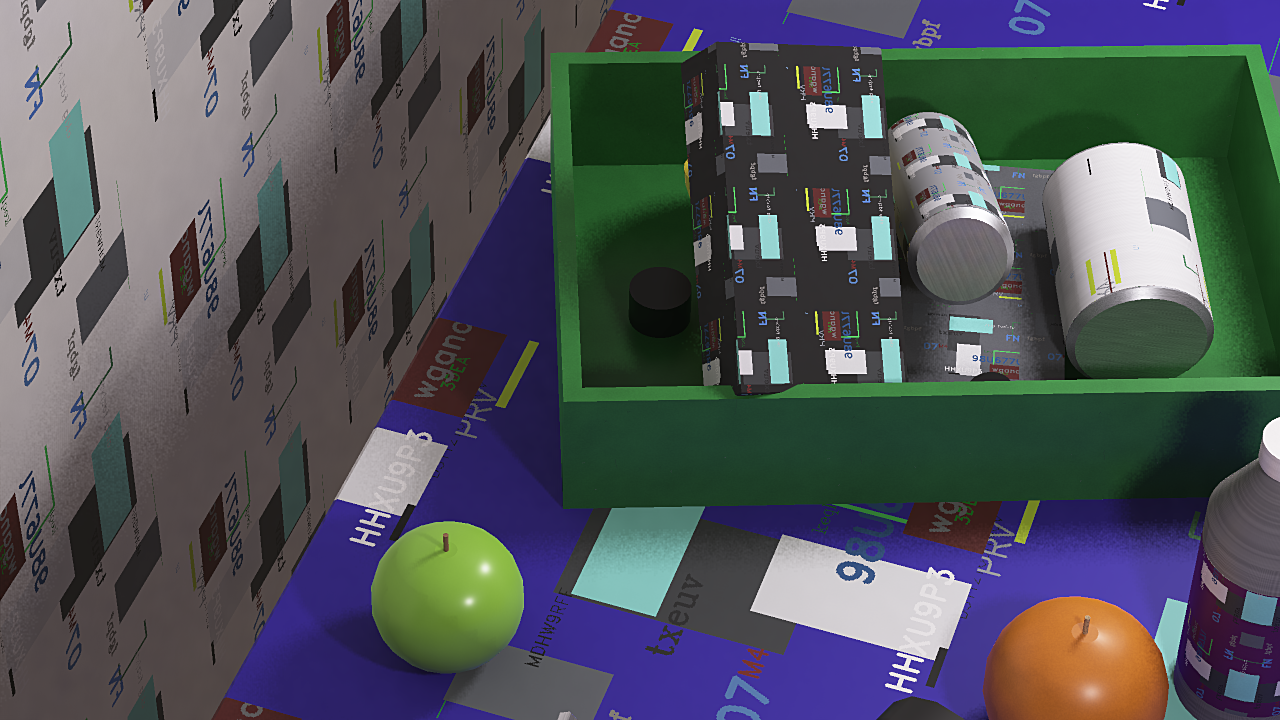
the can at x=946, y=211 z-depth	1.65 metres
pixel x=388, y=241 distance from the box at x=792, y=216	0.87 metres
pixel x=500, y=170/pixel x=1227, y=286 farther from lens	pixel x=500, y=170
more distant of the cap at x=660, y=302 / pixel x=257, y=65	pixel x=257, y=65
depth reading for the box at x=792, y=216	1.64 metres
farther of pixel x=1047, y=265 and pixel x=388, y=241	pixel x=388, y=241
